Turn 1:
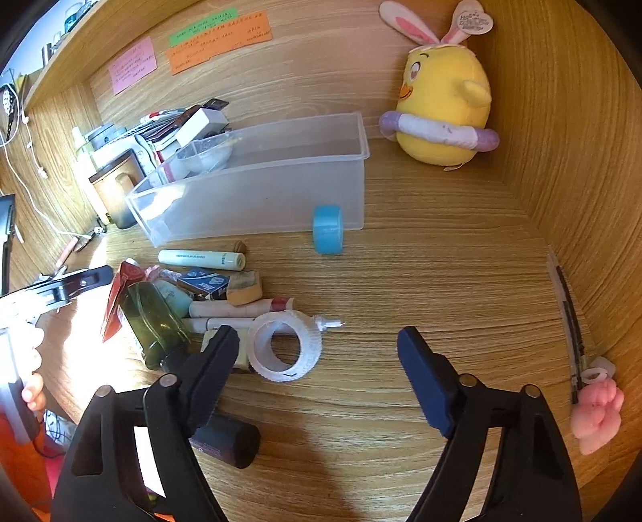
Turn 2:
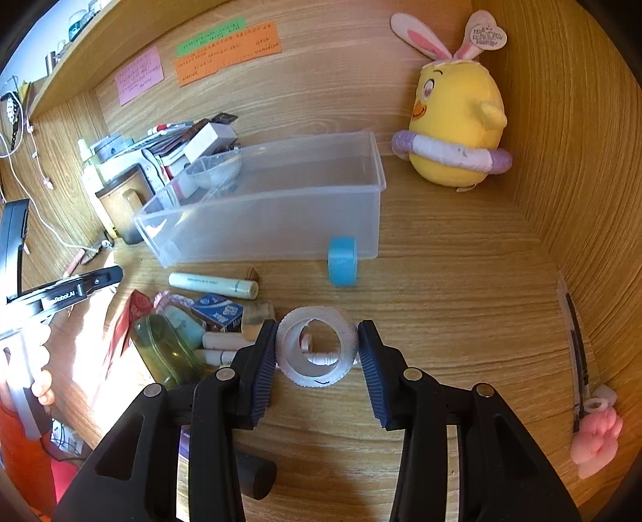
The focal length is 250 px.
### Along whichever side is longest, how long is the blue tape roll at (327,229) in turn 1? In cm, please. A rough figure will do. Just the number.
4

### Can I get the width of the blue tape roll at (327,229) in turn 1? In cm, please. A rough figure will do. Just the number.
2

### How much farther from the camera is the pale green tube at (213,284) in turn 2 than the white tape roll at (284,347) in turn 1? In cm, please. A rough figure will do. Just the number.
6

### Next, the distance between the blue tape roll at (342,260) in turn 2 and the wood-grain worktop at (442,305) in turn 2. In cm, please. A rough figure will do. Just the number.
8

